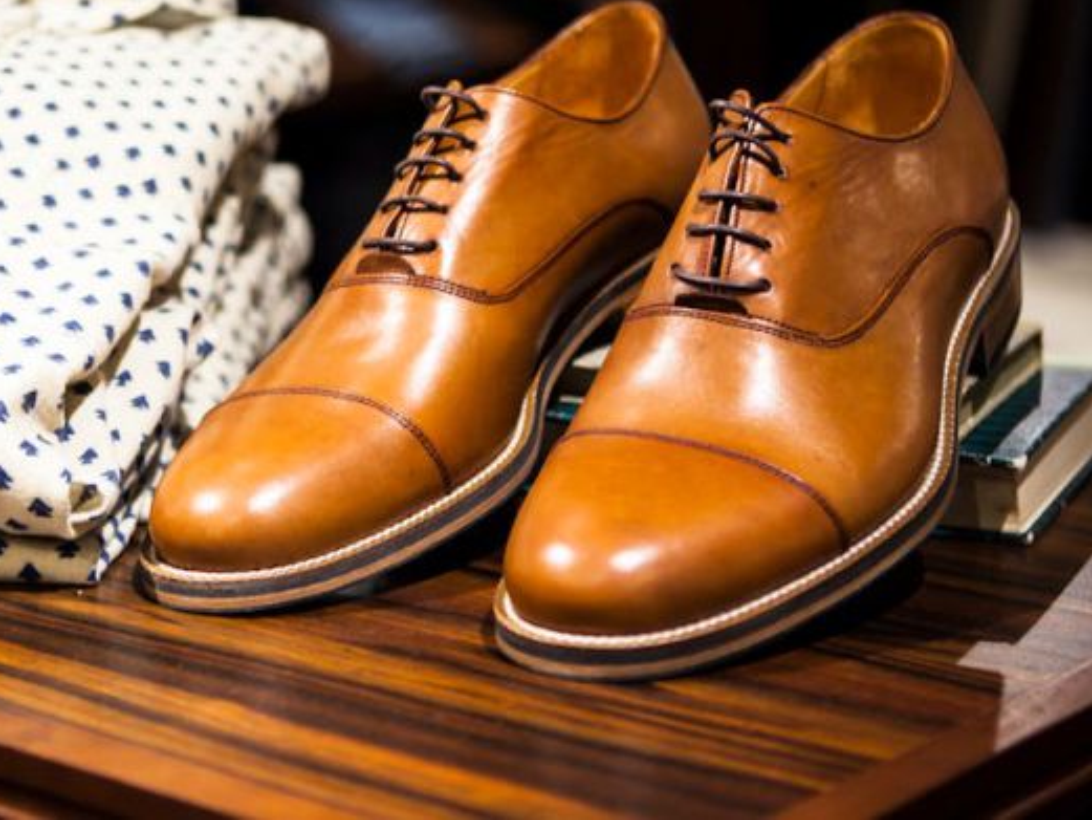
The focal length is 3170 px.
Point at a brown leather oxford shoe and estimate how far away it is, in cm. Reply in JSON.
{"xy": [778, 374], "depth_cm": 102.7}
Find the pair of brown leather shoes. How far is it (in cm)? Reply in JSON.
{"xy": [701, 374], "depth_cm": 103.0}
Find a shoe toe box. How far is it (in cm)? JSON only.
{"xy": [659, 537], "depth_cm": 97.6}
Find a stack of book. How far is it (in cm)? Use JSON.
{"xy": [996, 437], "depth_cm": 115.4}
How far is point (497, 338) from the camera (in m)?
1.086
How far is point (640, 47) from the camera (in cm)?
119.3
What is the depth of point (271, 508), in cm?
103.2
